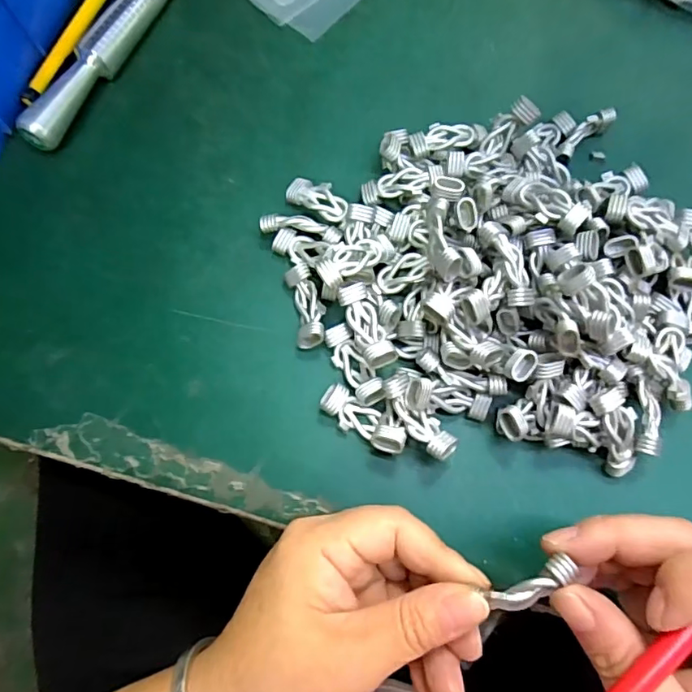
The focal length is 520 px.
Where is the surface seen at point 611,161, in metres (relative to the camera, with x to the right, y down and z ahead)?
(0.157, -0.110, 0.310)

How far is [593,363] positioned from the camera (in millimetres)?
247

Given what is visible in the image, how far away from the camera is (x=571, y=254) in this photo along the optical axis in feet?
0.83

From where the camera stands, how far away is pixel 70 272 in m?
0.29

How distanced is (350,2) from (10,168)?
23.5cm

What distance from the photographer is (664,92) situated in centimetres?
32.5

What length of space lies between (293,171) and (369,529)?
21.0cm

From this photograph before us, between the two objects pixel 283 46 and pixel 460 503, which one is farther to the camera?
pixel 283 46

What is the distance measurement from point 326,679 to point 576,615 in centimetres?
9.0

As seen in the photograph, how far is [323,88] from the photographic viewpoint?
1.072 ft

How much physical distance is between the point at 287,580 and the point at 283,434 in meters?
0.08

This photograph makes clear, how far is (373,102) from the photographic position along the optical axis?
0.32 metres

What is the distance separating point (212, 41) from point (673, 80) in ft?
0.96

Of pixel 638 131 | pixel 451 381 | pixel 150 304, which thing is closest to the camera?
pixel 451 381

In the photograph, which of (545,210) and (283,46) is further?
(283,46)

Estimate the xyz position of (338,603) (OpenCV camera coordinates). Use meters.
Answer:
(-0.003, 0.095, 0.194)

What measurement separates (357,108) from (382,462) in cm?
21.4

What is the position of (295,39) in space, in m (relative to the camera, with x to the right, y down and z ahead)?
(-0.032, -0.195, 0.332)

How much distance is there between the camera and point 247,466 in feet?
0.85

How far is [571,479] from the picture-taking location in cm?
25.7

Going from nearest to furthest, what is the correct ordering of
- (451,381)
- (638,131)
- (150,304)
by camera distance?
(451,381)
(150,304)
(638,131)

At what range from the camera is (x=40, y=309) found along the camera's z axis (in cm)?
28.5

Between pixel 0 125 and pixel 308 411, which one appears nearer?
pixel 308 411
